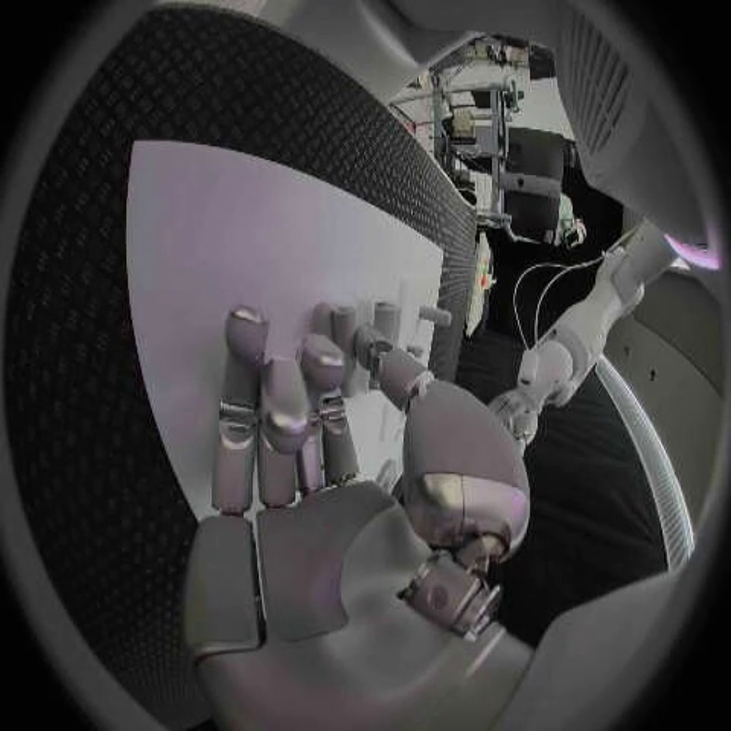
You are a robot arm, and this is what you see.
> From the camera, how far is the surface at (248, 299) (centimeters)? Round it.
10 centimeters
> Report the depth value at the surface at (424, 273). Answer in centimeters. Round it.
27 centimeters
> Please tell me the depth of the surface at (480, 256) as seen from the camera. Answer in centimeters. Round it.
112 centimeters
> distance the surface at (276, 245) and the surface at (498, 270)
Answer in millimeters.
2455 millimeters
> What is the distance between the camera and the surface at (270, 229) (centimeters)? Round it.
10 centimeters
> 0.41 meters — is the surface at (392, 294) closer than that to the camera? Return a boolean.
True
